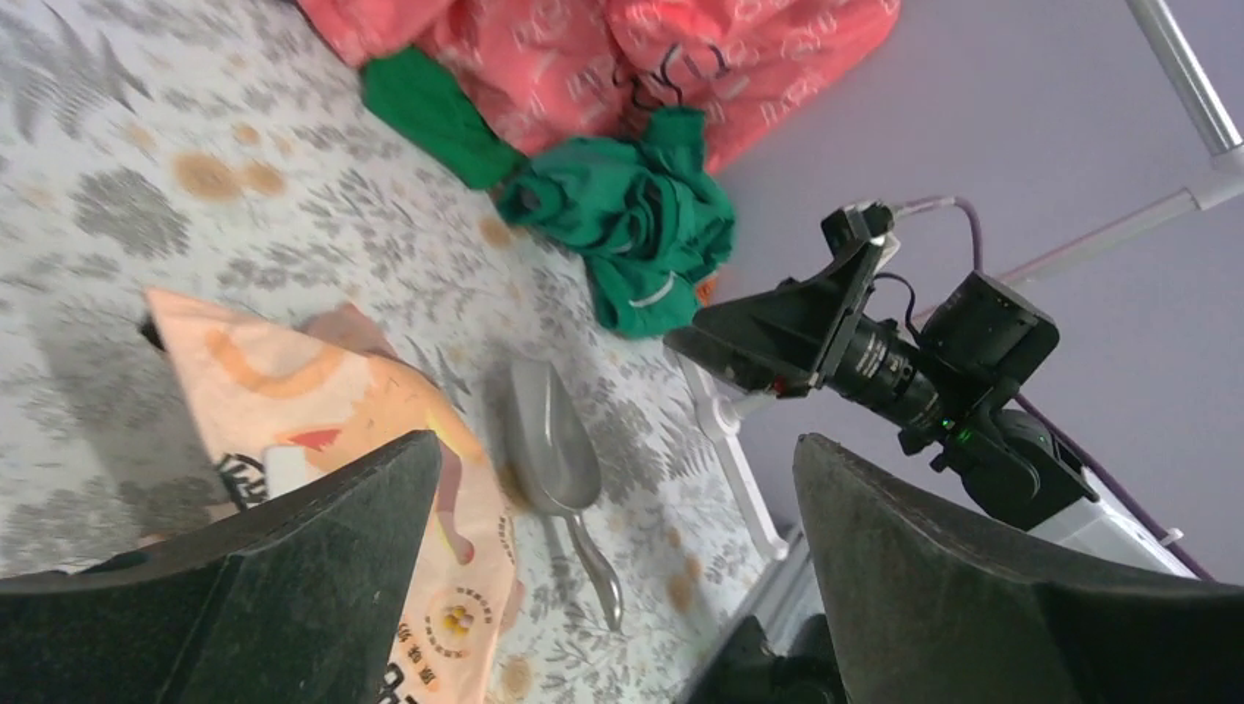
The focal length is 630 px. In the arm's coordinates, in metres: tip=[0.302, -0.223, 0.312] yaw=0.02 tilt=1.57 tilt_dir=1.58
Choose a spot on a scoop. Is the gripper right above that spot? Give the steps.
Scoop: pixel (546, 433)
Spot straight below the gripper: (170, 663)
Offset right in the picture ≈ 0.201 m
Offset up in the picture ≈ 0.219 m
Picture right, in the arm's axes = (cos(yaw), sin(yaw)) = (cos(0.02), sin(0.02)) = (1.000, 0.020)
Picture up, in the arm's axes = (-sin(yaw), cos(yaw)) = (-0.020, 1.000)
Move = offset right * picture right + offset up * picture up = 0.201 * (1.000, 0.020) + 0.219 * (-0.020, 1.000) = (0.197, 0.223) m
Target = tip + move = (0.302, -0.223) + (0.197, 0.223) = (0.499, 0.000) m
Length of the move = sqrt(0.197^2 + 0.223^2) = 0.298 m
Lined up (within 0.02 m)? 0.298 >= 0.02, so no
